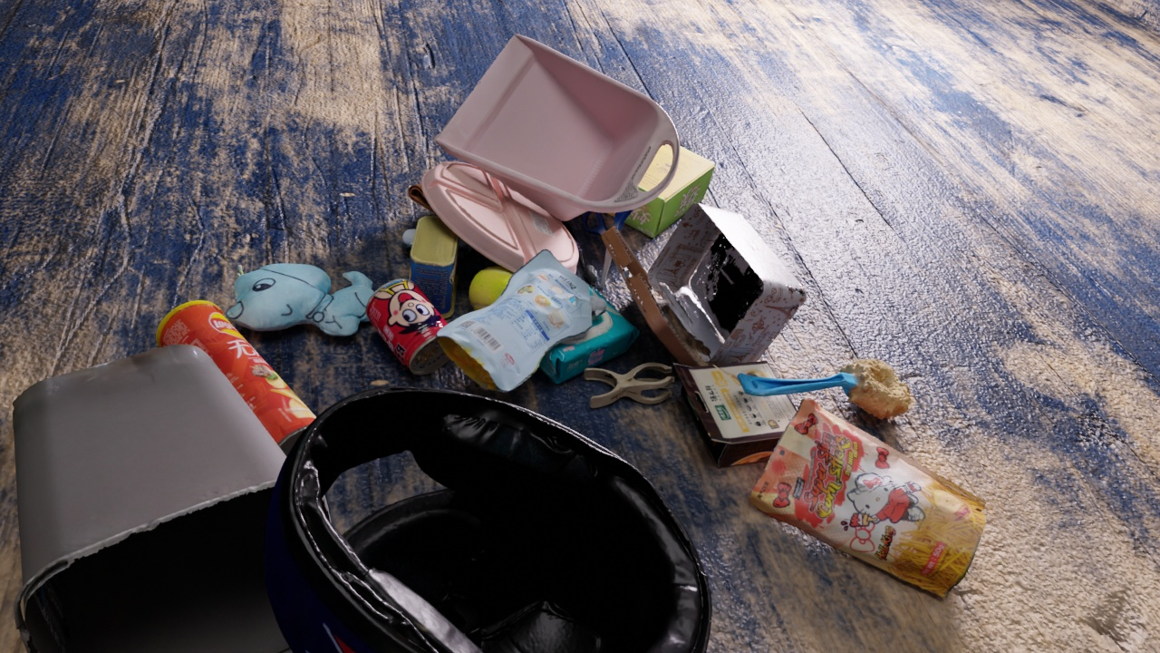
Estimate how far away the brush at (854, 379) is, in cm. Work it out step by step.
Edges: (739, 377), (909, 407)
Real span across the line of sight ≈ 19.6 cm
Span in pixels = √((909 - 739)² + (407 - 377)²) = 173 px
Focal length ≈ 830 px
Distance from the camera = focal length × real span / span in pixels = 830 × 19.6 / 173 = 94.0 cm
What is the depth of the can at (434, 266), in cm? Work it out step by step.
Edges: (428, 215), (446, 319)
Real span across the line of sight ≈ 12.7 cm
Span in pixels = √((446 - 428)² + (319 - 215)²) = 106 px
Distance from the camera = focal length × real span / span in pixels = 830 × 12.7 / 106 = 99.4 cm
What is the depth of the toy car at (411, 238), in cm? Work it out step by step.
Edges: (402, 236), (457, 246)
Real span across the line of sight ≈ 7.2 cm
Span in pixels = √((457 - 402)² + (246 - 236)²) = 56 px
Distance from the camera = focal length × real span / span in pixels = 830 × 7.2 / 56 = 106.7 cm
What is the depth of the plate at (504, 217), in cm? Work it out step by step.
Edges: (425, 173), (573, 272)
Real span across the line of sight ≈ 22.8 cm
Span in pixels = √((573 - 425)² + (272 - 173)²) = 178 px
Distance from the camera = focal length × real span / span in pixels = 830 × 22.8 / 178 = 106.3 cm
